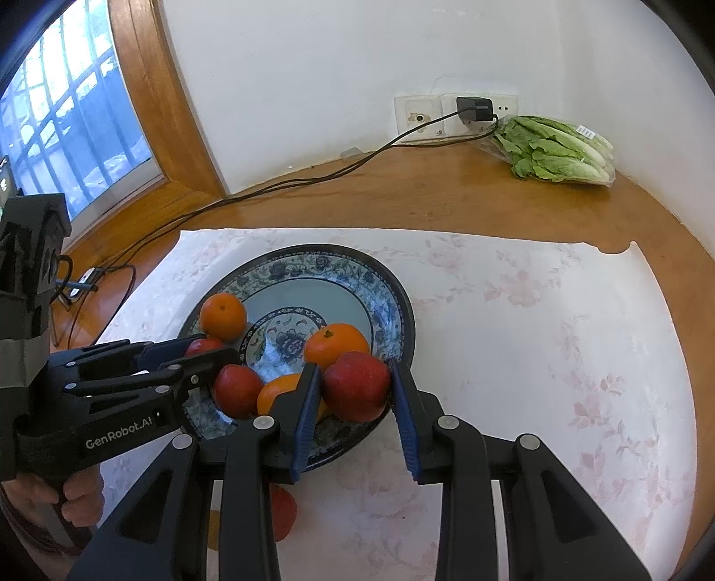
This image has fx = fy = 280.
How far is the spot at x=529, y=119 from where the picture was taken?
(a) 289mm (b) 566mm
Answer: a
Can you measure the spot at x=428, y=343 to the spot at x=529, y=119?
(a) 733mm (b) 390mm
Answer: b
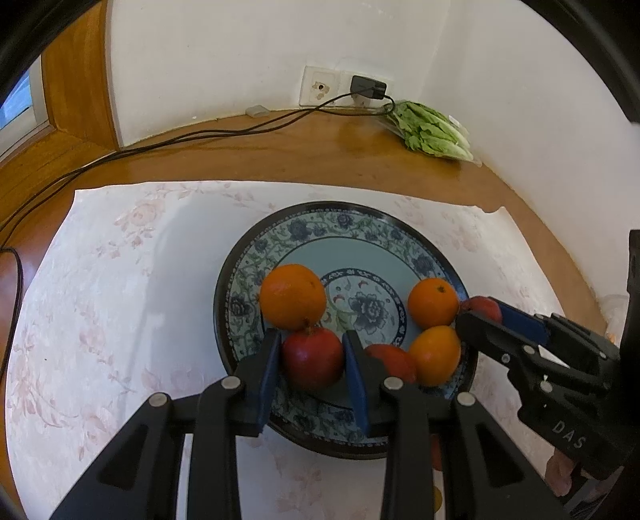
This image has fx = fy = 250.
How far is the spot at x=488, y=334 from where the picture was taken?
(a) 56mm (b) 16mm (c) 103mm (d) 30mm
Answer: c
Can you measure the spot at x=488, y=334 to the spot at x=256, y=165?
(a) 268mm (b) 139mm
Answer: a
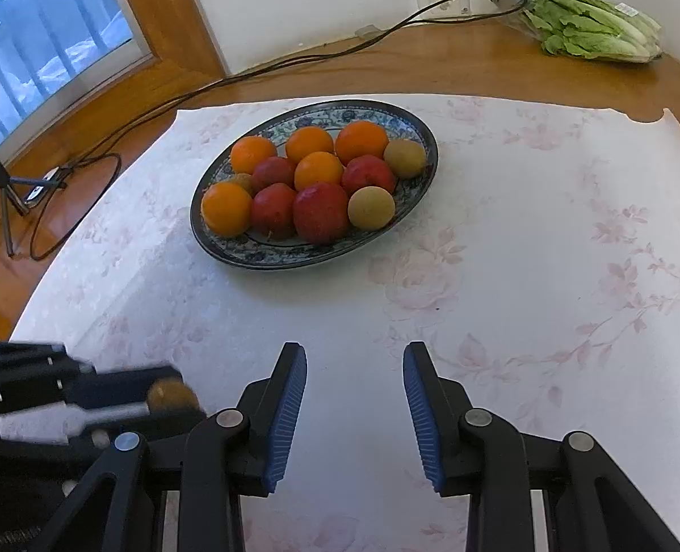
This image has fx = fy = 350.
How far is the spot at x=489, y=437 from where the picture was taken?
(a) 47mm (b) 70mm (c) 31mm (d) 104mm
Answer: b
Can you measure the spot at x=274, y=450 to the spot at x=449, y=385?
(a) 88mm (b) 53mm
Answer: b
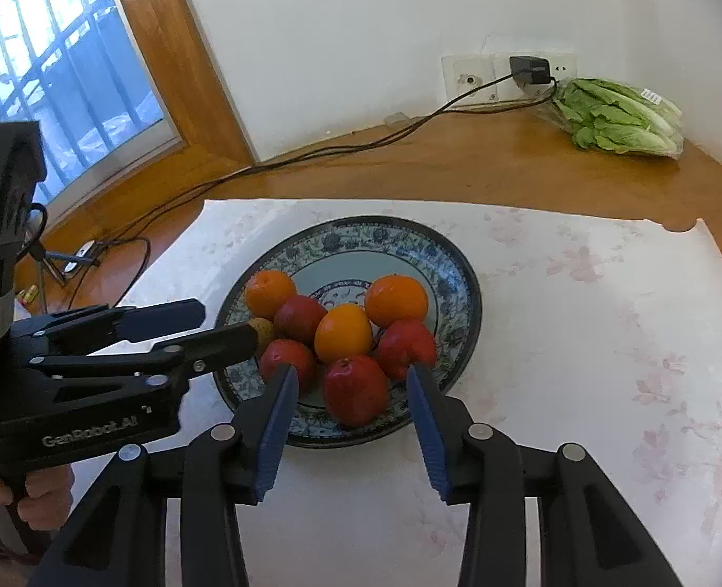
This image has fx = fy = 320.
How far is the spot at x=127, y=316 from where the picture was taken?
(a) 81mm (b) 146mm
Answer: b
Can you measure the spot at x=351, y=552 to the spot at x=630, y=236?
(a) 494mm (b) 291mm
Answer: b
